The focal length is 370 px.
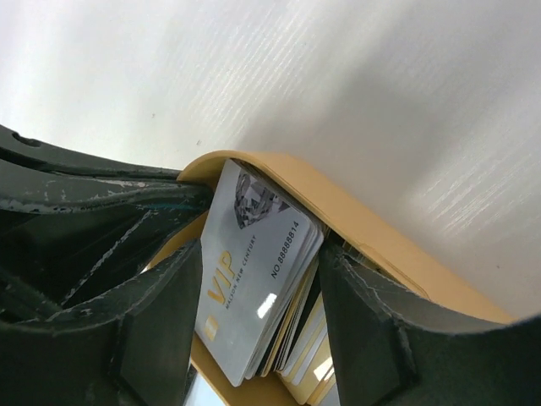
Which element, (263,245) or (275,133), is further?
(275,133)

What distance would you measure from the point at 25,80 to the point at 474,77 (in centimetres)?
35.1

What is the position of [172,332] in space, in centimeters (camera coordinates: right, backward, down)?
(-2.7, -9.9, 3.5)

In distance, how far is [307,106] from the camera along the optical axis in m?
0.170

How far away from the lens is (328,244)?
13.4cm

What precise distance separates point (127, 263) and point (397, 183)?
11.9 centimetres

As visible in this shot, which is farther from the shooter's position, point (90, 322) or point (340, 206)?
point (340, 206)

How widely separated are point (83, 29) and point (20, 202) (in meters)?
0.221

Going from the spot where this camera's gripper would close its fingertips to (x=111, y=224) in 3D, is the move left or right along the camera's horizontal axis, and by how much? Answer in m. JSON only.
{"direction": "left", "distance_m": 0.057}

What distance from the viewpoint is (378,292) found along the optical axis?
8.9 centimetres

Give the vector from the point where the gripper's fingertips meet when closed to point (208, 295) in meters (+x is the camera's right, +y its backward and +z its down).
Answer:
(-0.024, -0.019, 0.026)

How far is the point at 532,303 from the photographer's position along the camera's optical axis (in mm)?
130

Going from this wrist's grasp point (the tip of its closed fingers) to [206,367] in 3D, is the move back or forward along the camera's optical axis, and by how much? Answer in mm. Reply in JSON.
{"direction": "forward", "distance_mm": 24}

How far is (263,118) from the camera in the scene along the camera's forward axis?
185 mm

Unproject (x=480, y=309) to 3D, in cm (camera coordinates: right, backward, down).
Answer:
(7.2, -12.6, 3.6)

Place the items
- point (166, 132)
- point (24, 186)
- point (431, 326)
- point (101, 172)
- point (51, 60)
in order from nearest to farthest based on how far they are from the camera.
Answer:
point (431, 326) → point (24, 186) → point (101, 172) → point (166, 132) → point (51, 60)

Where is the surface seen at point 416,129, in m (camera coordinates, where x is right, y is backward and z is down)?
(0.058, -0.145, -0.029)

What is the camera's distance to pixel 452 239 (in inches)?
5.61

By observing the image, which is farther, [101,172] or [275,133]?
[275,133]

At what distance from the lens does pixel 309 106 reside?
0.556 ft

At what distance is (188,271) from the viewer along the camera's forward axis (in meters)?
0.119

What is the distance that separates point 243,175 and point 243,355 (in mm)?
79

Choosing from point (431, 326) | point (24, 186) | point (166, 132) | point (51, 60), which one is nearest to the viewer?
point (431, 326)

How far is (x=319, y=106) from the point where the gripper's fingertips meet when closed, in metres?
0.069

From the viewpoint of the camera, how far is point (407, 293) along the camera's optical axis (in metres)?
0.090

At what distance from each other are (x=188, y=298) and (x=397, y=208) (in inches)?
3.61

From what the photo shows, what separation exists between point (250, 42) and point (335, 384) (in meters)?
0.171
